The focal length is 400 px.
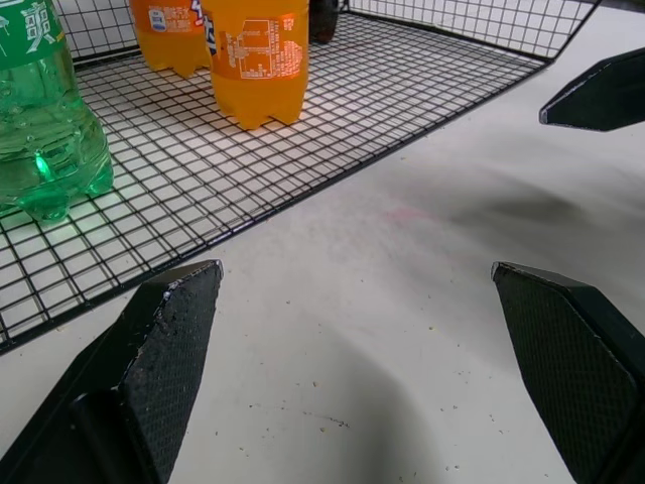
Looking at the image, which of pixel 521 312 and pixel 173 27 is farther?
pixel 173 27

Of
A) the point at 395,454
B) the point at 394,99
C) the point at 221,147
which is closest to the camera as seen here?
the point at 395,454

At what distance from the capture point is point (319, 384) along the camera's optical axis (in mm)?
129

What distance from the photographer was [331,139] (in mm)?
251

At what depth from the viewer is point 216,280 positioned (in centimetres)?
10.0

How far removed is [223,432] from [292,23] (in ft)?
0.668

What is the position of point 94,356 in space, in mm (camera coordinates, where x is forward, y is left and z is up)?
(62, 36, -18)

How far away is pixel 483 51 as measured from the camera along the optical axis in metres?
0.381

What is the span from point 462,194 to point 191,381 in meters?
0.172

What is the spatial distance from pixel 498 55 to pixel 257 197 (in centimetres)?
30.4

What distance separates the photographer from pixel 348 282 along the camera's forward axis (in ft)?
0.533

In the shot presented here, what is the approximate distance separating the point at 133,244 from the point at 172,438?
0.410 feet

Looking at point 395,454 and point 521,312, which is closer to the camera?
point 521,312

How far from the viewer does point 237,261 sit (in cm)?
16.9

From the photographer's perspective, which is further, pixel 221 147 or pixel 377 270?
pixel 221 147

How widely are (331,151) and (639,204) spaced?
0.169 metres

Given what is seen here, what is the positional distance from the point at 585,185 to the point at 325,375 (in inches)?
7.35

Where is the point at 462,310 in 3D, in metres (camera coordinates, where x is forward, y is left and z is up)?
(0.153, -0.054, -0.026)

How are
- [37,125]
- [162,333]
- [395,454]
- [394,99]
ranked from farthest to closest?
[394,99]
[37,125]
[395,454]
[162,333]

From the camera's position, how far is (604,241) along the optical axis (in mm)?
184

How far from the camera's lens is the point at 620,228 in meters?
0.191

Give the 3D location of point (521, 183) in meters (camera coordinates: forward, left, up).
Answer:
(0.218, -0.111, 0.034)

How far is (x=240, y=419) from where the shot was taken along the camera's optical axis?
120mm
